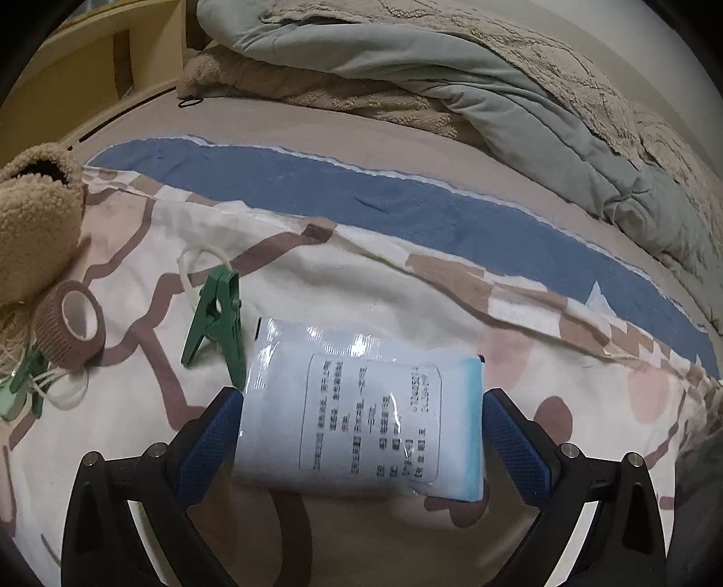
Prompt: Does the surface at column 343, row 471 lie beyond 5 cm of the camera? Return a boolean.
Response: true

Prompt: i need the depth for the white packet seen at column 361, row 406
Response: 10.0 cm

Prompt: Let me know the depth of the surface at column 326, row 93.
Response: 31.5 cm

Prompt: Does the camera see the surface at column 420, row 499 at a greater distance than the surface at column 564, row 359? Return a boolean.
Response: false

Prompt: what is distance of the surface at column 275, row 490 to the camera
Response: 8.2 cm

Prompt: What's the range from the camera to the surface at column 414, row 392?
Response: 10.4 cm

